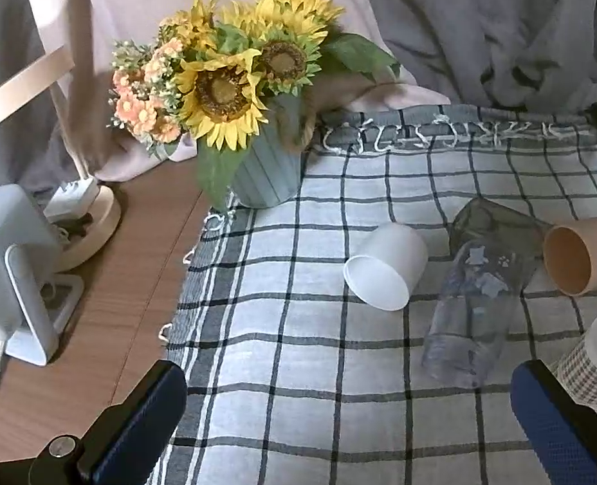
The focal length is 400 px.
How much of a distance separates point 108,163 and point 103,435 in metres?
0.727

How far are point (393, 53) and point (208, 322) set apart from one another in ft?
1.597

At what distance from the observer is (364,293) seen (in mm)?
381

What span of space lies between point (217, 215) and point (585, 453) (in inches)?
20.23

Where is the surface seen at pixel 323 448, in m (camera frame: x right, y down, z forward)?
(0.016, 0.168, 0.293)

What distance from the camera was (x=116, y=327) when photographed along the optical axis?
437 millimetres

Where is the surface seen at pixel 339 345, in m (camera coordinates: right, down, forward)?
(0.037, 0.096, 0.359)

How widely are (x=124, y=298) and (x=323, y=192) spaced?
0.297 m

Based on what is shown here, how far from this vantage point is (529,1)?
1.316 ft

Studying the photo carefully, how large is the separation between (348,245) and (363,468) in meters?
0.249

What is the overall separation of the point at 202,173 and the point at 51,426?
340 millimetres

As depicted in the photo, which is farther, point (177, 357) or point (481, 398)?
point (177, 357)

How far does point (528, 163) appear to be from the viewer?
49.7cm

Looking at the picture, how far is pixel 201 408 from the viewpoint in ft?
1.112

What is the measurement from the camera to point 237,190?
51.4 centimetres

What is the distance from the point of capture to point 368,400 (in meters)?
0.314

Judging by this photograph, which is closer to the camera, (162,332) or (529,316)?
(529,316)

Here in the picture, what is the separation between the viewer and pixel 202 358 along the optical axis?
379 mm

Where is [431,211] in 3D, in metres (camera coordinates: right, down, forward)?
(0.162, -0.039, 0.465)

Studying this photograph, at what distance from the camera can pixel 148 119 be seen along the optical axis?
33.9 cm

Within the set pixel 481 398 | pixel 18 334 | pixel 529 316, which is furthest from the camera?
pixel 18 334

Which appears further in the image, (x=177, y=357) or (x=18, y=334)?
(x=18, y=334)

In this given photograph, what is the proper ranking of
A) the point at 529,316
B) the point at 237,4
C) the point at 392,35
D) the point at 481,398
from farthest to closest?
the point at 392,35 → the point at 237,4 → the point at 529,316 → the point at 481,398
